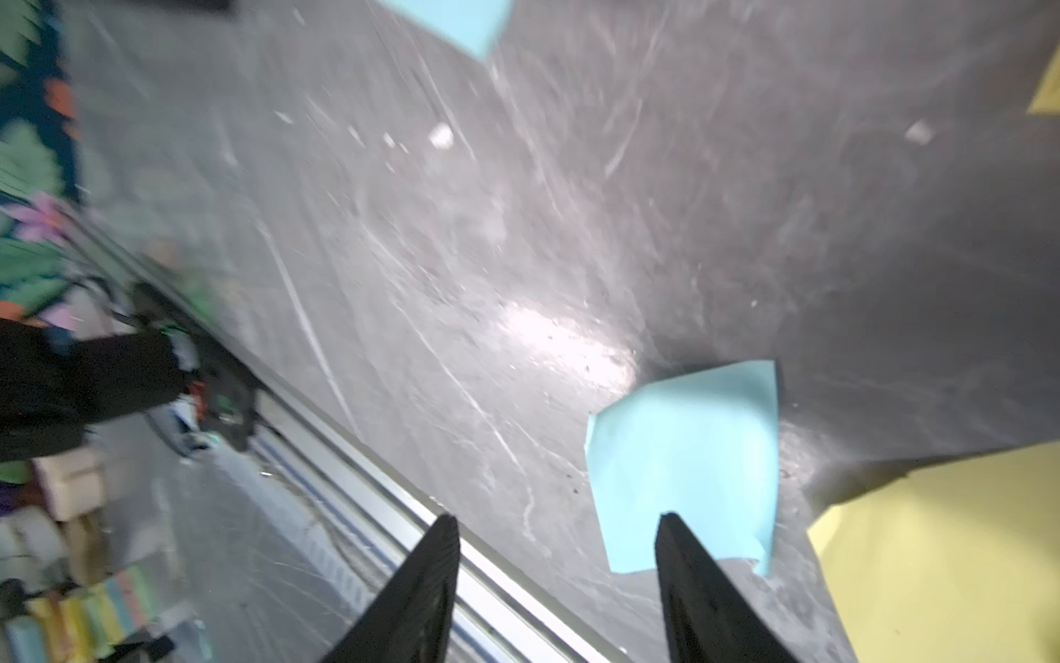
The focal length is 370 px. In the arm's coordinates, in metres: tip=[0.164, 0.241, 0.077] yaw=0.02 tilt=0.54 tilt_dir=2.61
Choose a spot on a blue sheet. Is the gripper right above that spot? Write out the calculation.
Blue sheet: pixel (682, 445)
Spot straight below the gripper: (619, 430)
Gap right in the image ≈ 0.024 m
Gap up in the image ≈ -0.002 m
Image right, in the arm's axes = (cos(yaw), sin(yaw)) = (cos(0.02), sin(0.02)) = (1.000, 0.020)
Image up, in the arm's axes = (-sin(yaw), cos(yaw)) = (-0.020, 1.000)
Move = gap right × image right + gap up × image up = 0.024 × (1.000, 0.020) + (-0.002) × (-0.020, 1.000) = (0.024, -0.002) m
Goal = tip + move = (0.164, 0.241) + (0.024, -0.002) = (0.188, 0.239) m
Distance to move = √(0.024² + (-0.002)²) = 0.024 m
Lined up (within 0.02 m)? 0.024 ≥ 0.02, so no
